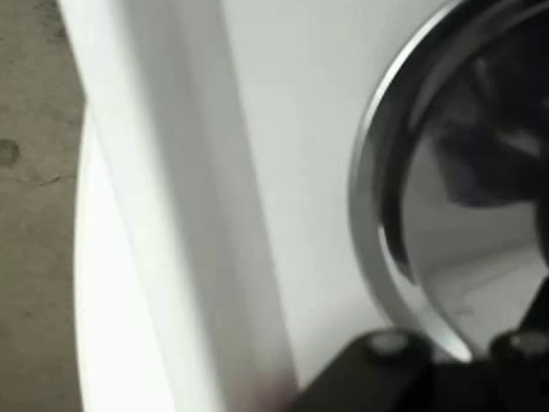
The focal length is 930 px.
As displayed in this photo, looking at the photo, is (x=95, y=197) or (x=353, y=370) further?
(x=95, y=197)

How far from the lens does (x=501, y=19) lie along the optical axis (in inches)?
7.55

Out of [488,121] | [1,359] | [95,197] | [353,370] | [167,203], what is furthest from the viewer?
[1,359]

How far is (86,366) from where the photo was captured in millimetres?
288

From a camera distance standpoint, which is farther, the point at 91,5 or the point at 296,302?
the point at 296,302

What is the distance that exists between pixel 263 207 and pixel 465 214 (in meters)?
0.063

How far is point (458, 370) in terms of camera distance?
0.385 ft

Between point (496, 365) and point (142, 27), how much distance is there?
124mm

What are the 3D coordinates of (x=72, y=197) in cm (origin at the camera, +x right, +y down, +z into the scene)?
(-23.9, -1.1, 120.6)

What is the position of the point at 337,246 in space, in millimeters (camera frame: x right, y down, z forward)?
(17, 11, 250)

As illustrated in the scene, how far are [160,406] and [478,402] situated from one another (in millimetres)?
190

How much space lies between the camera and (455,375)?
4.60 inches

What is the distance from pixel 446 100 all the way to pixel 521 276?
44 millimetres

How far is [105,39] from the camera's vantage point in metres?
0.205

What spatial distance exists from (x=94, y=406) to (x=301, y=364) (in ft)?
0.215

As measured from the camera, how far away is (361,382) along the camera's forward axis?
0.116 metres

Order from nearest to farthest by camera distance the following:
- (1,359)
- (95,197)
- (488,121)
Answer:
1. (488,121)
2. (95,197)
3. (1,359)

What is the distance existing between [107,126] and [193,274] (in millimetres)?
44

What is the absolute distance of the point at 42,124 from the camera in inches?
45.60

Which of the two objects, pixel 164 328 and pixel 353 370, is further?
pixel 164 328

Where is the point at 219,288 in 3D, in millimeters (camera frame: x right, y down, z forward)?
(-13, 21, 249)

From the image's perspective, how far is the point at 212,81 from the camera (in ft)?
0.760

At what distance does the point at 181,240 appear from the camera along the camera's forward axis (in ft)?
0.754
